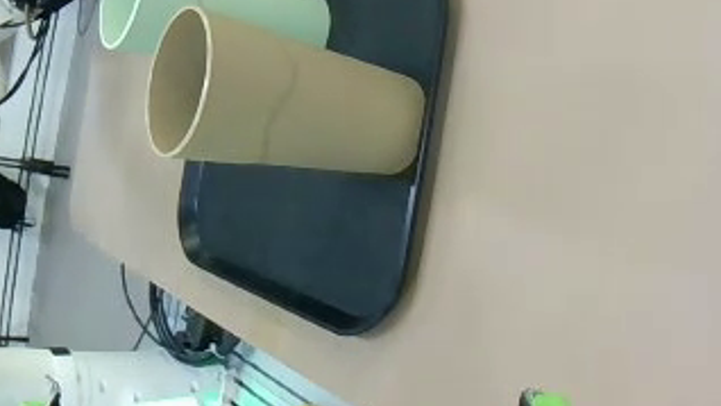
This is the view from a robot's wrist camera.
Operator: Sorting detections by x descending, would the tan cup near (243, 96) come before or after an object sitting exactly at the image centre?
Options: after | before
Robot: after
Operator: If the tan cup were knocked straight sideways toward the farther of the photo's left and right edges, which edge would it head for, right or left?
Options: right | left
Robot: right
